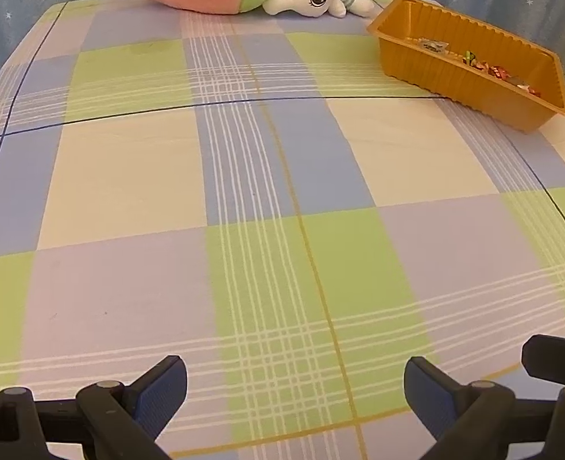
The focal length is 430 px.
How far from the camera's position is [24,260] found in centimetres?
30.8

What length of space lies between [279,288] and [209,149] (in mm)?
169

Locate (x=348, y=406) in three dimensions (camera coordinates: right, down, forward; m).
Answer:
(0.042, 0.113, 0.259)

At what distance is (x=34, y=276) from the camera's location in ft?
0.984

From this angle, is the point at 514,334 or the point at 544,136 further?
the point at 544,136

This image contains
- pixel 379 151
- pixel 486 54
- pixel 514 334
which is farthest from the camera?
pixel 486 54

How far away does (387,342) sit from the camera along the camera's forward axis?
0.955ft

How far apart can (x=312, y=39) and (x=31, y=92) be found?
393mm

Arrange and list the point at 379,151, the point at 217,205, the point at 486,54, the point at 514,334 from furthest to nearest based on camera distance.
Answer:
the point at 486,54 > the point at 379,151 > the point at 217,205 > the point at 514,334

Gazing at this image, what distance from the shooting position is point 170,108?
44.7 centimetres

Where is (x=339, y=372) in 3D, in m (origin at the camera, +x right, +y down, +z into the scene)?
(0.038, 0.095, 0.274)

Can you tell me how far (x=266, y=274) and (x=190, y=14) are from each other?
0.504 meters

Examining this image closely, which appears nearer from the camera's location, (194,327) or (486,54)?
(194,327)

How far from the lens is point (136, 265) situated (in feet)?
1.037

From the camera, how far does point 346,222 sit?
362 millimetres

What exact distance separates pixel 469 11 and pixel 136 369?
1134mm

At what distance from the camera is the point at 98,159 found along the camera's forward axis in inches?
15.32

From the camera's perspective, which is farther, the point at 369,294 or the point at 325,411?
the point at 369,294

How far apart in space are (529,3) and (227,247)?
102.5 cm

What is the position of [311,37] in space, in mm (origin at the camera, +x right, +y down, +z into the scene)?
(41, -285, 590)

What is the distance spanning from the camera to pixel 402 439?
9.65 inches

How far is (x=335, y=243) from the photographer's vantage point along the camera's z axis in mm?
347

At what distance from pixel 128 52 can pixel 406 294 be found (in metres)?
0.475
